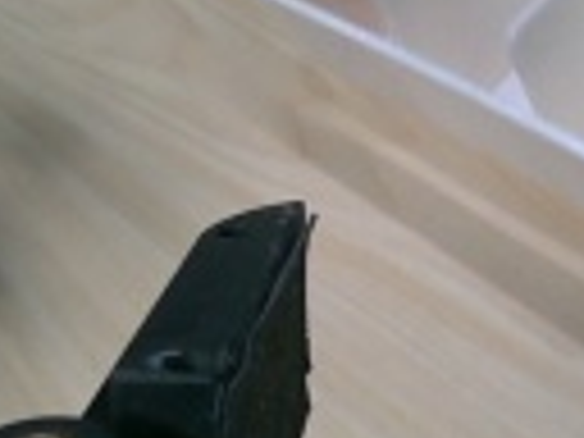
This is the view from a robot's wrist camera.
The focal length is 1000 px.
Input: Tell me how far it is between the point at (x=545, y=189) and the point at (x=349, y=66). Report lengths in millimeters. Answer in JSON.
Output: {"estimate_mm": 68}
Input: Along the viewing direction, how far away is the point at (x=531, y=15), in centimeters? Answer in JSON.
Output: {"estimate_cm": 19.8}
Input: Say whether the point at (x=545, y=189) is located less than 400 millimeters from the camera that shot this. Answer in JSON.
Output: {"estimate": true}
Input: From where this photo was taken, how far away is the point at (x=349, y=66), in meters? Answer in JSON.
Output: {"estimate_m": 0.282}
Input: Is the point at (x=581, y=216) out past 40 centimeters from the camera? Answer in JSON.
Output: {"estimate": false}
